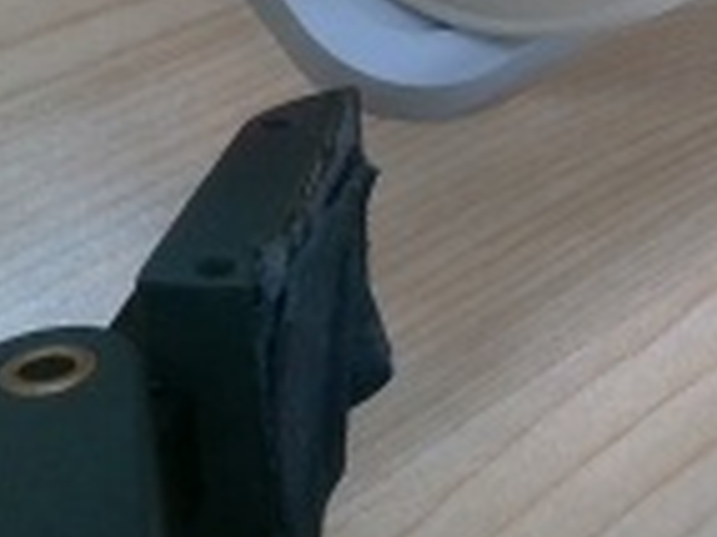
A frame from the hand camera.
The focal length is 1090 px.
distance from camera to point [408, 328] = 0.162 m
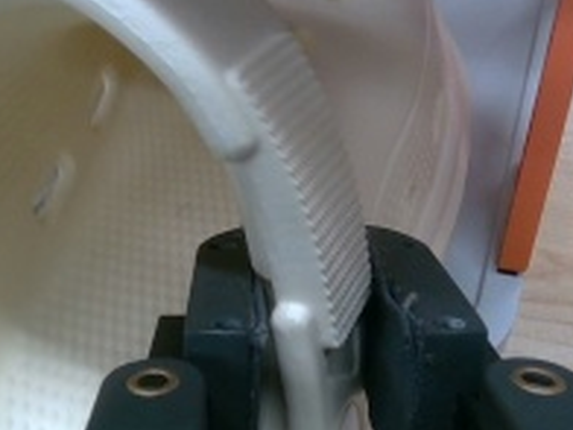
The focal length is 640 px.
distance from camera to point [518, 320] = 0.170 m
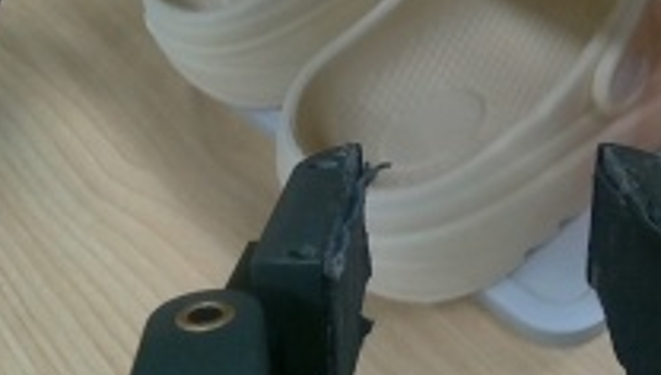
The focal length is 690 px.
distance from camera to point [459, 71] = 0.235 m
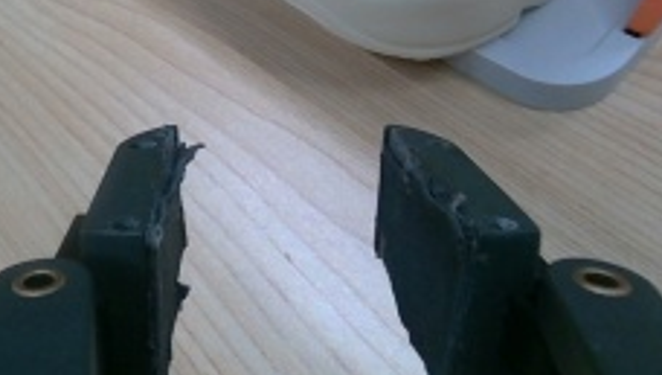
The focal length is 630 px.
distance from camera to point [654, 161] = 0.191 m
